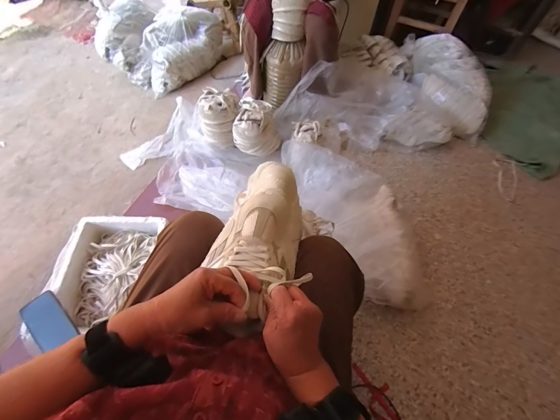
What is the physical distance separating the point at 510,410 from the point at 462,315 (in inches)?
9.76

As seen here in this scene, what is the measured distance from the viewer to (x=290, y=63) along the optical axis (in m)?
1.08

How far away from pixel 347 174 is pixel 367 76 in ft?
1.81

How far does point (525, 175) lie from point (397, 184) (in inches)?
22.43

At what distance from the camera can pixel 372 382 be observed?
0.77 meters

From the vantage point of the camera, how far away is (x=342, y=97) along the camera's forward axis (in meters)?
1.21

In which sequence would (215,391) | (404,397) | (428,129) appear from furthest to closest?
1. (428,129)
2. (404,397)
3. (215,391)

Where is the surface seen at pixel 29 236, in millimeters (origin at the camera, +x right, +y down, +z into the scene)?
(-939, 101, 1052)

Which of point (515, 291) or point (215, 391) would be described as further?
point (515, 291)

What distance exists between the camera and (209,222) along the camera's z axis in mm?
508

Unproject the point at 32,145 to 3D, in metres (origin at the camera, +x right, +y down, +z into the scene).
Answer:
(-1.171, -0.307, 1.327)

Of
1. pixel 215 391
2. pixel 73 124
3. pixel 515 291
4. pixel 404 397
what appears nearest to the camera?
pixel 215 391

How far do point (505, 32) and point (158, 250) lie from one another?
2.18 meters

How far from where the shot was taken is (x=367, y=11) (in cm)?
144.6

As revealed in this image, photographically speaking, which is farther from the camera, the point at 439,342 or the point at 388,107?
the point at 388,107

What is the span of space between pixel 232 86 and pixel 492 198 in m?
1.31

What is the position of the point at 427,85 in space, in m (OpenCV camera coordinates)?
(0.683, -0.577, 1.303)

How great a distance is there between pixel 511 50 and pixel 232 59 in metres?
1.61

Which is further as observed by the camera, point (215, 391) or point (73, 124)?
point (73, 124)

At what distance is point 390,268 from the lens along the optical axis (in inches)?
31.02

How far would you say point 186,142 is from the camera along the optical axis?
1.15 metres

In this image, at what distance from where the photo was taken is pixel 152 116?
4.527 ft

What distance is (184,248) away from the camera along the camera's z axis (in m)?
0.48
